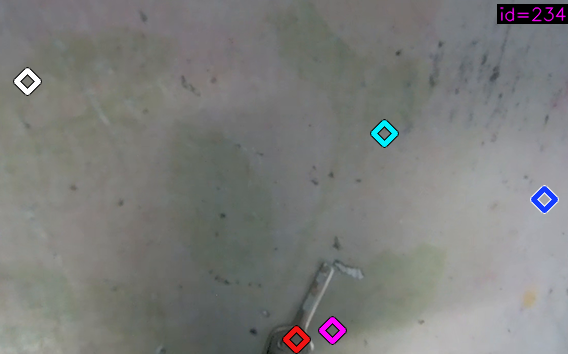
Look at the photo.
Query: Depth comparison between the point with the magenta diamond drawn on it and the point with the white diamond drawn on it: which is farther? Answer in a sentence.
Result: Given the point with the magenta diamond drawn on it and the point with the white diamond drawn on it, the farther one from the lens is the point with the magenta diamond drawn on it.
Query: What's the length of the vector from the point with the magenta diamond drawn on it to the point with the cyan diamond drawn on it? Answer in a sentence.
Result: The distance from the point with the magenta diamond drawn on it to the point with the cyan diamond drawn on it is 5.9 cm.
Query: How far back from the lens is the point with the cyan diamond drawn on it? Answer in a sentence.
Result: Seen from the camera, the point with the cyan diamond drawn on it lies at a depth of 10.3 cm.
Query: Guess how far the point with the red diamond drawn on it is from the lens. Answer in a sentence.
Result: Relative to the camera, the point with the red diamond drawn on it sits at a depth of 10.5 cm.
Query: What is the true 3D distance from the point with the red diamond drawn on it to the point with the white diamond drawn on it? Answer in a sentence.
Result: Going straight from the point with the red diamond drawn on it to the point with the white diamond drawn on it covers 9.4 cm.
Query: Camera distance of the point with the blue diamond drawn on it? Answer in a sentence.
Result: From where the picture was taken, the point with the blue diamond drawn on it is about 12.8 cm away.
